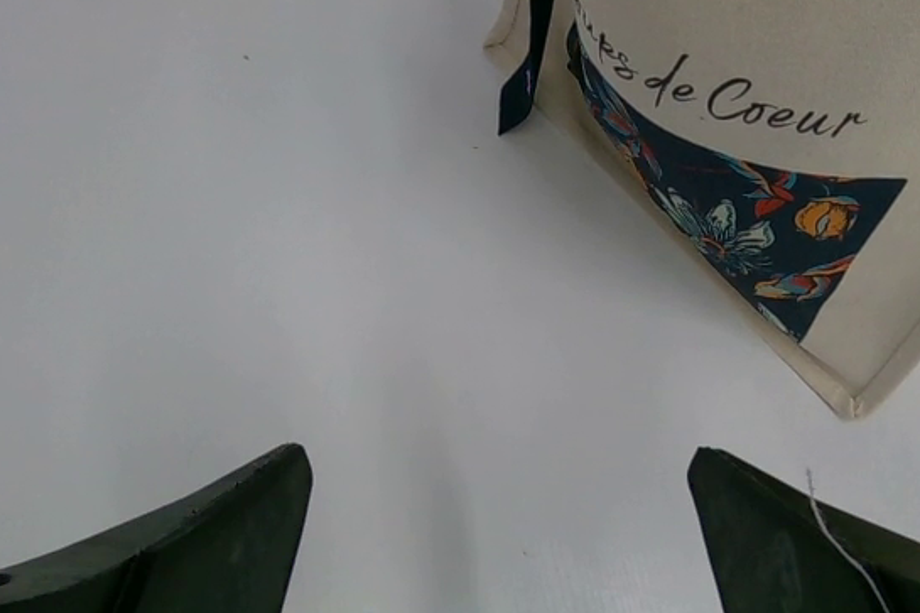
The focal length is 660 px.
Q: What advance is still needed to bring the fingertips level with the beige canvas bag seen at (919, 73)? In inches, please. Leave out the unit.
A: 5.3
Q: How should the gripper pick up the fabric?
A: Pinch a fold or an edge of the fabric gently and lift it slowly so it doesn't slip or snag.
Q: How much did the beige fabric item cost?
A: The photo doesn't show what it cost, so I can't tell.
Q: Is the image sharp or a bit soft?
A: A bit soft and grainy.
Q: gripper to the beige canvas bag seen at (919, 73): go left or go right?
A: right
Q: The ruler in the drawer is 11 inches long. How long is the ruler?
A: The ruler is 11 inches long.
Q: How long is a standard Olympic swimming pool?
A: 50 meters.
